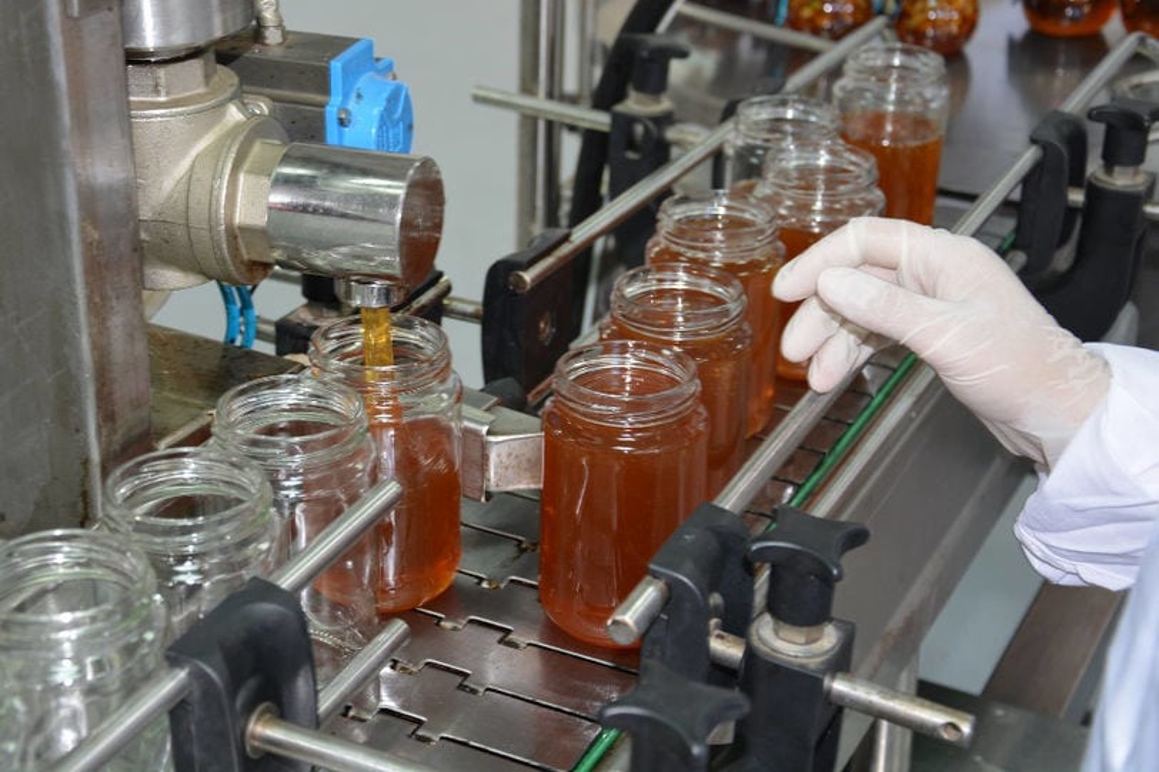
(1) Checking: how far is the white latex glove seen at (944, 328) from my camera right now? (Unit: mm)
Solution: The camera is 1133 mm from the white latex glove seen at (944, 328).
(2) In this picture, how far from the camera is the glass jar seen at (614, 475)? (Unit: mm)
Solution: The glass jar seen at (614, 475) sits about 1074 mm away.
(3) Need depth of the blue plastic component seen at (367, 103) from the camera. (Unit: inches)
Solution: Its depth is about 44.5 in.
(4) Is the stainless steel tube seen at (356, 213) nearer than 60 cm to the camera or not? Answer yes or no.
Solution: no
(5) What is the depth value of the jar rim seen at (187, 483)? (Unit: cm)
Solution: Depth: 99.8 cm.
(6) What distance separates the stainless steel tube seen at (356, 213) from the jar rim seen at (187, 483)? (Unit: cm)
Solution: Looks like 13.9 cm.
